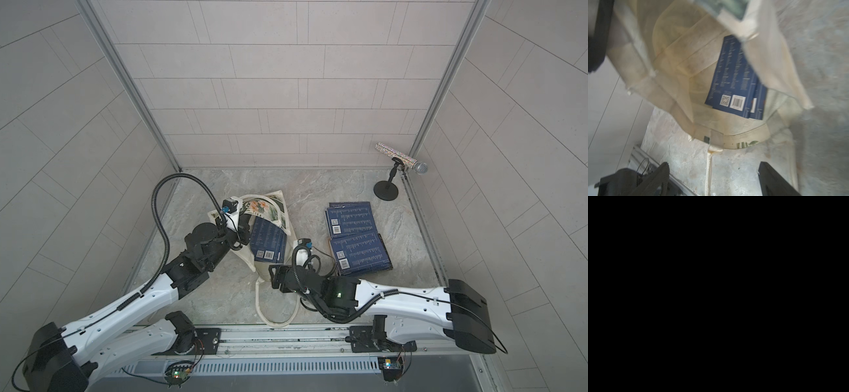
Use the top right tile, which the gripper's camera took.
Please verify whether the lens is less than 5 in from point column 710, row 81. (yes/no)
no

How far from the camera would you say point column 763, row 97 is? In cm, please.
22.9 cm

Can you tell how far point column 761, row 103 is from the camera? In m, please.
0.227 m

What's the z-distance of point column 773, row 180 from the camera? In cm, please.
7.2 cm

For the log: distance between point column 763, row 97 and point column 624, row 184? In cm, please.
37.4 cm

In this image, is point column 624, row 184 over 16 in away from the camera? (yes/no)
no

